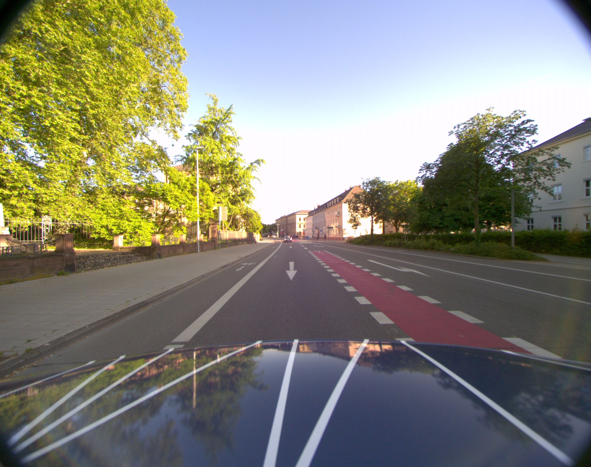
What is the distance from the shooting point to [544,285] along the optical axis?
257 inches

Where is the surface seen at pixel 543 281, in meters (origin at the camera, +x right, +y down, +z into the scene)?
(8.34, 1.55, 7.00)

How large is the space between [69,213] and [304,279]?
2737 cm

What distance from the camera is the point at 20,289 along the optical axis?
19.9 feet

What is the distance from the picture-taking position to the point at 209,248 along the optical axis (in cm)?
1972

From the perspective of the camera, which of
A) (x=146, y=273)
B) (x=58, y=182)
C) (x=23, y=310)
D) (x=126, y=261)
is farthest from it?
(x=58, y=182)

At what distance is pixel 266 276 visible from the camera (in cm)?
836

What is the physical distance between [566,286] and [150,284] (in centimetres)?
1317

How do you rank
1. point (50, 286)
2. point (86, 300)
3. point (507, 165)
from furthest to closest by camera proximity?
point (507, 165) > point (50, 286) > point (86, 300)

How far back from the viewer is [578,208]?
2499cm

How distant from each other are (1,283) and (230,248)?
722 inches

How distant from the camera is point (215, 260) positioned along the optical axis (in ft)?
42.8

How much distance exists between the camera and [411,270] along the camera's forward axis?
355 inches

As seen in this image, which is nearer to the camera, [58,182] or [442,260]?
[442,260]

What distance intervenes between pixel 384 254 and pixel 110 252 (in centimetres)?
1931

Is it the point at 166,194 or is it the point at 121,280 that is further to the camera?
the point at 166,194

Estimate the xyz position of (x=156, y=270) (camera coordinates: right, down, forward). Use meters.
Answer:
(-6.27, 1.56, 9.30)

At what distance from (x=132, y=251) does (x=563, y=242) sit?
27.7 m

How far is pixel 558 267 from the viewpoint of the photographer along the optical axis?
10.2m

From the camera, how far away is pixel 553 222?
27.6m

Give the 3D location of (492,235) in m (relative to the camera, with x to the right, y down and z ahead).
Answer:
(17.78, 0.02, 18.81)

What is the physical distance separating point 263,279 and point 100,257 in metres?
8.69

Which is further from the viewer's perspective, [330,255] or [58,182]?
[58,182]
